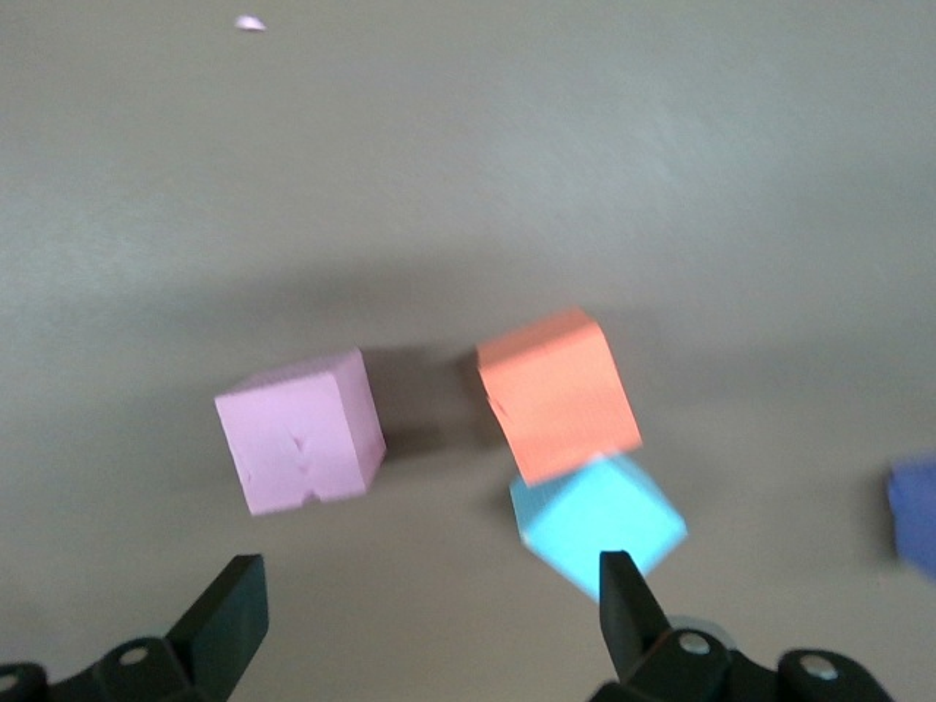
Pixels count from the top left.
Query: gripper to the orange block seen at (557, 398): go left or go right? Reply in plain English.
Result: To center on the orange block seen at (557, 398), the arm must translate right.
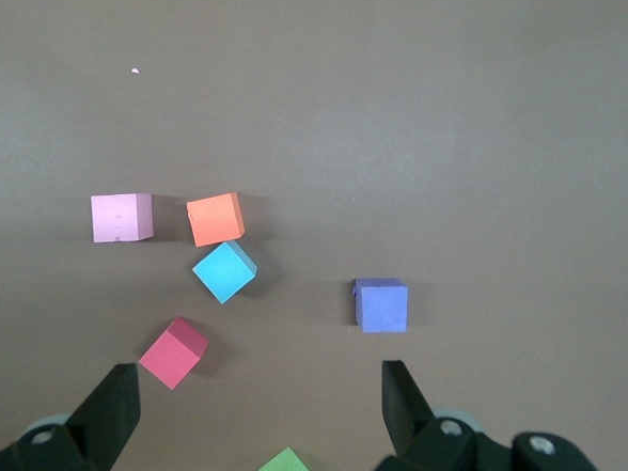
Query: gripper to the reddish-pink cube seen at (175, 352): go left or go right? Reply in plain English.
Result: To center on the reddish-pink cube seen at (175, 352), the arm must translate left.
